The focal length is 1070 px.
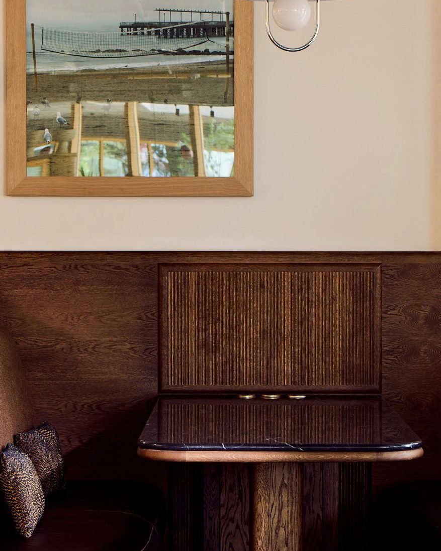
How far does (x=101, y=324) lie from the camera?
159 inches

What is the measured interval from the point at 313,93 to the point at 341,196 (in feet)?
1.33

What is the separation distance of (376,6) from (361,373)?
4.55ft

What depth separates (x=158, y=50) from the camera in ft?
13.1

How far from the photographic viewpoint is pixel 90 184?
404 centimetres

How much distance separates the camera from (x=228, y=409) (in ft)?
11.6

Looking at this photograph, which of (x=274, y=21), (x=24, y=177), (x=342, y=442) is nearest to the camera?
(x=342, y=442)

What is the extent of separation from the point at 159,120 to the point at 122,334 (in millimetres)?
817

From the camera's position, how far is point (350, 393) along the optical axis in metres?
4.00

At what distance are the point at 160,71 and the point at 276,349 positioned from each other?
1.13 metres

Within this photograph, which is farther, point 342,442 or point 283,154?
point 283,154

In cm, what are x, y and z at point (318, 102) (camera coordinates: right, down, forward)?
(37, -66, 404)

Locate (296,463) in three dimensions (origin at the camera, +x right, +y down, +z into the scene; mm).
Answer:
(218, 535, 3043)

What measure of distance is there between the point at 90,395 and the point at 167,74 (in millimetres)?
1242

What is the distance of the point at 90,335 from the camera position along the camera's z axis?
4044mm

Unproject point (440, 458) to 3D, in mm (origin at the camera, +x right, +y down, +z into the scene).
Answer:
(829, 691, 4016)

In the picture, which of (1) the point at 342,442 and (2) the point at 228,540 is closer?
(1) the point at 342,442

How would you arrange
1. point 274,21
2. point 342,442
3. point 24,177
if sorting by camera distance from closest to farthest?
point 342,442, point 274,21, point 24,177

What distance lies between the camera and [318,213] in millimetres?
4058

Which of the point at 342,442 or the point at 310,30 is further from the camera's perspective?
the point at 310,30

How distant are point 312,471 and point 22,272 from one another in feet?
4.32

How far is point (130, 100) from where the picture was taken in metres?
4.01

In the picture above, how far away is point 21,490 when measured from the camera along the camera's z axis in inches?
125
